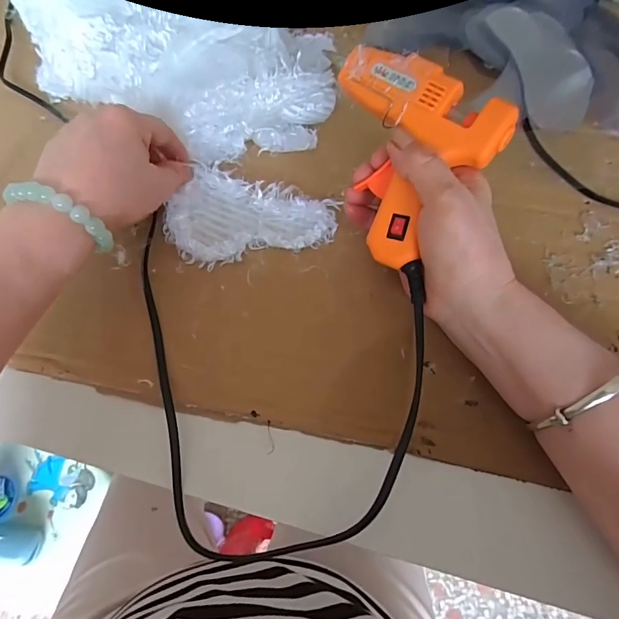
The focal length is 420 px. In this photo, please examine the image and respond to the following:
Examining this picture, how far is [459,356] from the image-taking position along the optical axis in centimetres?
27.0

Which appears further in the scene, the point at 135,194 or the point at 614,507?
the point at 135,194

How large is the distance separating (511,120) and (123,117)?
0.231 m

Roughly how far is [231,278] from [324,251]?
70 millimetres

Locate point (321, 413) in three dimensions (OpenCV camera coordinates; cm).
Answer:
(0.7, 6.5, 26.2)

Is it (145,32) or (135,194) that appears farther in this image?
(145,32)

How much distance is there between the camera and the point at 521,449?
24.4cm

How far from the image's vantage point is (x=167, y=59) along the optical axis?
33.1 cm

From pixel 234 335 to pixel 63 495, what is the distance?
64.4 centimetres

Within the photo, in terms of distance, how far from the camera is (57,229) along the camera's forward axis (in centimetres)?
23.0

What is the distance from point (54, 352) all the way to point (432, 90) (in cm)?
29.5

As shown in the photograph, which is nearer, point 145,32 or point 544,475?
point 544,475

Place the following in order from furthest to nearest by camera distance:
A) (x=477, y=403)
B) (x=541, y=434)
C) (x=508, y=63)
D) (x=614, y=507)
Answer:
1. (x=508, y=63)
2. (x=477, y=403)
3. (x=541, y=434)
4. (x=614, y=507)

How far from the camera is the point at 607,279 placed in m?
0.293

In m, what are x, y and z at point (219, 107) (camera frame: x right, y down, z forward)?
(-0.071, -0.160, 0.333)

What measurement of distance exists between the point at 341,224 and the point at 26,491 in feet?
2.484

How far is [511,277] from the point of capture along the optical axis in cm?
23.4

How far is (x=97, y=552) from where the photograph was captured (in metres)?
0.489

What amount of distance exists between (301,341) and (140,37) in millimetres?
261

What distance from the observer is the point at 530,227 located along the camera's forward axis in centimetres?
31.8

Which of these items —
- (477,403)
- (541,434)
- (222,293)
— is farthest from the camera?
(222,293)

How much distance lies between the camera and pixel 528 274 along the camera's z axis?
299mm

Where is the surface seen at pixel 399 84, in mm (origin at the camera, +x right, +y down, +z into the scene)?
(55, -137, 255)
